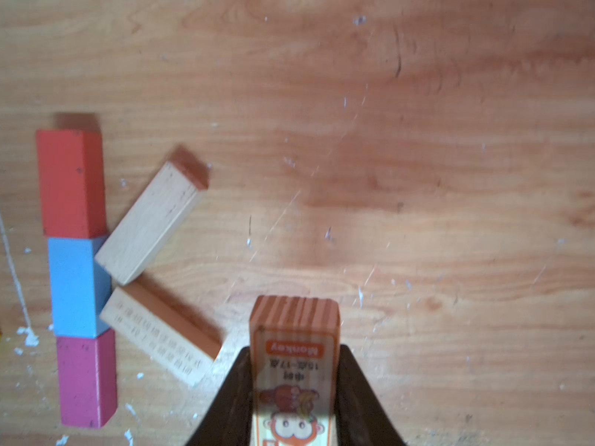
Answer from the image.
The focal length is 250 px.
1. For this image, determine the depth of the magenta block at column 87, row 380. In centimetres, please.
approximately 16.5 cm
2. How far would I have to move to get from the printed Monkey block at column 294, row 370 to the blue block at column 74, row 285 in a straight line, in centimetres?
approximately 15.9 cm
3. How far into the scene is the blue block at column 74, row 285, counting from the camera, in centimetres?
approximately 15.8 cm
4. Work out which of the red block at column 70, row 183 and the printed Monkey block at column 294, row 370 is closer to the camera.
the printed Monkey block
